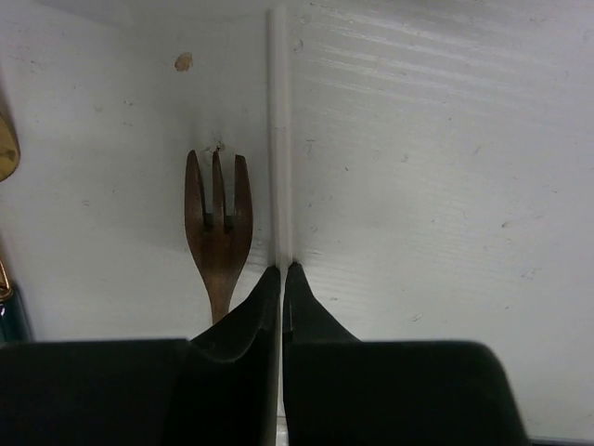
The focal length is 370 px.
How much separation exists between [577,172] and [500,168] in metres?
0.028

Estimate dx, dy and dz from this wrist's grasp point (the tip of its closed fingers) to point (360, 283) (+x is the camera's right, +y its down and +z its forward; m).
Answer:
(0.031, 0.005, 0.007)

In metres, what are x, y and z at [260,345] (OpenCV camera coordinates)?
(-0.008, 0.024, 0.074)

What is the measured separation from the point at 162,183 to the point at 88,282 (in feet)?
0.208

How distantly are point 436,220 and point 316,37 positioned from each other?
78 mm

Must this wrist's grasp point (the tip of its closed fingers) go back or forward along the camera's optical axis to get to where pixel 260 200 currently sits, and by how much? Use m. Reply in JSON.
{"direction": "back", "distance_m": 0.022}

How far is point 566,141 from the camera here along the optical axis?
117mm

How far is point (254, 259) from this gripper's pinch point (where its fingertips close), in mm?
14

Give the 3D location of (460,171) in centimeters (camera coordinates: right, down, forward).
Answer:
(5.4, -1.8, 12.3)

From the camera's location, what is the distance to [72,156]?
0.115 m

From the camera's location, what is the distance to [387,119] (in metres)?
0.110

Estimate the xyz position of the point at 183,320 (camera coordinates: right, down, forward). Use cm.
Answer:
(-5.3, 4.3, 16.8)

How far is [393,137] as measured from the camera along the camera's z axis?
0.375 feet

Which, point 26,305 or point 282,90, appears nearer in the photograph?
point 282,90

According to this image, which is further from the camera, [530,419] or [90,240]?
[530,419]

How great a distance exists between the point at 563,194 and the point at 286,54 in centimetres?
10.9

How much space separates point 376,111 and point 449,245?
0.215 ft

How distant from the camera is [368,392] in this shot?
0.030 m

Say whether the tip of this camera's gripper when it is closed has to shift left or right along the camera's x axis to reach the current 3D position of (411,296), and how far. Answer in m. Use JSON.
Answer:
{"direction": "right", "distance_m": 0.055}

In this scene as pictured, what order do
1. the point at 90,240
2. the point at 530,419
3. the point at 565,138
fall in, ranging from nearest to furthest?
the point at 565,138 < the point at 90,240 < the point at 530,419

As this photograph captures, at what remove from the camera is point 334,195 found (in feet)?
0.418

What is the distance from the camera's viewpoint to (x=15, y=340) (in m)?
0.164

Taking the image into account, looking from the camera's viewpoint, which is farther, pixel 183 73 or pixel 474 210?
pixel 474 210

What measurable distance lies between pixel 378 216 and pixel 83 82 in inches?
4.00

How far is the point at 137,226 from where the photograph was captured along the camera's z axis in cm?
13.3

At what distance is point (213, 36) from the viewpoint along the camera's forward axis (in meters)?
0.095

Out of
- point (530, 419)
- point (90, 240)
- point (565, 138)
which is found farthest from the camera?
point (530, 419)
